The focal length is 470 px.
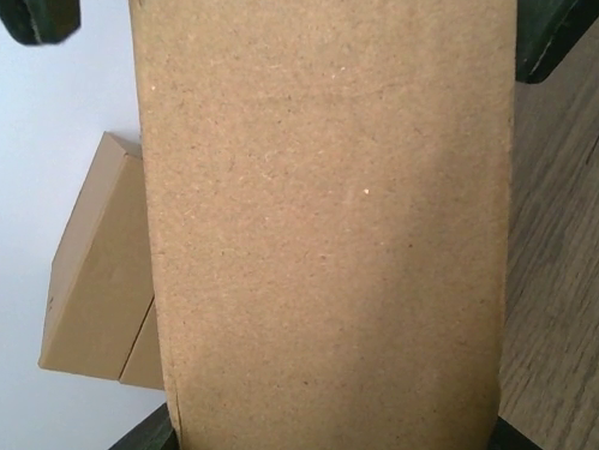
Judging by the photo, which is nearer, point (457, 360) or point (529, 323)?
point (457, 360)

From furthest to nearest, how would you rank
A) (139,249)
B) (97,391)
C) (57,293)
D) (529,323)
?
1. (97,391)
2. (57,293)
3. (139,249)
4. (529,323)

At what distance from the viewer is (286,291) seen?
0.212ft

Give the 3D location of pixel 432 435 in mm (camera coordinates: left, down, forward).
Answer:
(-20, 31, 67)

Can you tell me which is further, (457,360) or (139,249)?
(139,249)

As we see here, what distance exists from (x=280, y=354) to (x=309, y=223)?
0.063ft

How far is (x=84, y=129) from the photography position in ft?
1.918

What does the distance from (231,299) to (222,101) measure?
2.6cm

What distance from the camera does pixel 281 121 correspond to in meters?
0.061

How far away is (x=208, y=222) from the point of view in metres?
0.064

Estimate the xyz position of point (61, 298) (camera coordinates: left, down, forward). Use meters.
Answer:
(0.187, 0.058, 0.375)

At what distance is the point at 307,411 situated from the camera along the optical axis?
0.067 metres

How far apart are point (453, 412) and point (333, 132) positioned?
43mm

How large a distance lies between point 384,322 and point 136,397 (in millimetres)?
707

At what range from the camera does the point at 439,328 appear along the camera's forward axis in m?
0.064

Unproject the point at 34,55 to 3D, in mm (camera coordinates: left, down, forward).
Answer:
(297, -189, 547)

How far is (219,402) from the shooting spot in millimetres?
68

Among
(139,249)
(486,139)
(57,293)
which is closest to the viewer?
(486,139)

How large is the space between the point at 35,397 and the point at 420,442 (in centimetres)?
69.8

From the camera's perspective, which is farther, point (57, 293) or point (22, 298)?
point (22, 298)

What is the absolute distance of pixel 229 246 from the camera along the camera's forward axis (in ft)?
0.211

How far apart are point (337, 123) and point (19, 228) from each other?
0.620 metres

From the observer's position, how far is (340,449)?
0.068 meters
